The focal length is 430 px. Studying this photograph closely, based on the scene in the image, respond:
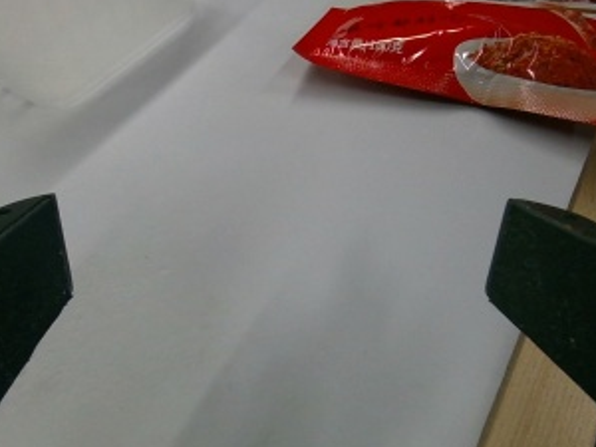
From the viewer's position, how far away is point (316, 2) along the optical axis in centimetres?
27.8

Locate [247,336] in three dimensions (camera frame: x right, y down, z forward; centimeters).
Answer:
(-1.9, 4.1, 15.6)

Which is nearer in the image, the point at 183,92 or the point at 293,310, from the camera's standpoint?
the point at 293,310

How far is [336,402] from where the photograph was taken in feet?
0.47

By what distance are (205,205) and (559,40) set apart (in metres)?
0.17

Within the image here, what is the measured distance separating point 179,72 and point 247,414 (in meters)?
0.19

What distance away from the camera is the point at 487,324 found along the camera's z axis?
0.517 ft

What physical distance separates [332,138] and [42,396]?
0.16 metres

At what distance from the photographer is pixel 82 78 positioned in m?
0.22

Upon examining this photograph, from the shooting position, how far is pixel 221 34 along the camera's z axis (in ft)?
0.87

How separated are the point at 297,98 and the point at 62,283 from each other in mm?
171

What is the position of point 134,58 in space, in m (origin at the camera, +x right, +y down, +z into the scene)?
(-0.099, -0.099, 0.249)

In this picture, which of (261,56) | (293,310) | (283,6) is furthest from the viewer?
(283,6)

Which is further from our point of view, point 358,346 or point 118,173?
point 118,173

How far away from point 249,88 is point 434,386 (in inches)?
6.68

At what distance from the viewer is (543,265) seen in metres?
0.08

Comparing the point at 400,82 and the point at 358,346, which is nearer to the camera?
the point at 358,346

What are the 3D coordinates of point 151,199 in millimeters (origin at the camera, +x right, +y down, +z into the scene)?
(-67, -11, 193)

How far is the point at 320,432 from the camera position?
0.14m

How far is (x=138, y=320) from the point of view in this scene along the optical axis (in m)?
0.16

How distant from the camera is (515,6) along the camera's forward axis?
22.0 cm

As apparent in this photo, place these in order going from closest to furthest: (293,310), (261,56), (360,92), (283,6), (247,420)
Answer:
(247,420) < (293,310) < (360,92) < (261,56) < (283,6)

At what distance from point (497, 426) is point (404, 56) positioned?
16.1 centimetres
